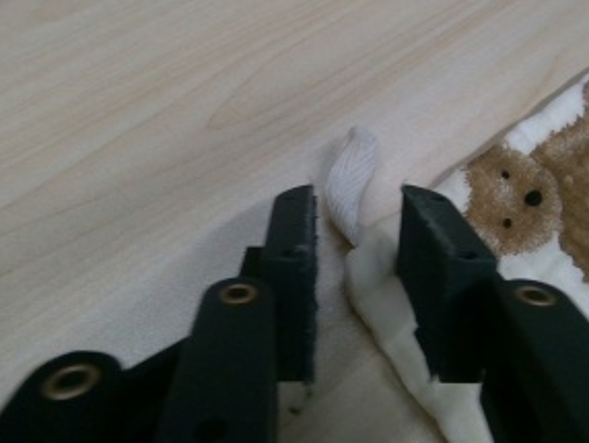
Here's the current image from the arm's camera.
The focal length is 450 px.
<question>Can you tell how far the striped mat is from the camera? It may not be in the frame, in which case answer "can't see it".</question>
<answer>can't see it</answer>
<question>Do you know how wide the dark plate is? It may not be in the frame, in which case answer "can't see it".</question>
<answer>can't see it</answer>
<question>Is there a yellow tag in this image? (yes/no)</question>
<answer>No</answer>
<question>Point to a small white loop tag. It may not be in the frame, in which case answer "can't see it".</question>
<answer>(351, 182)</answer>
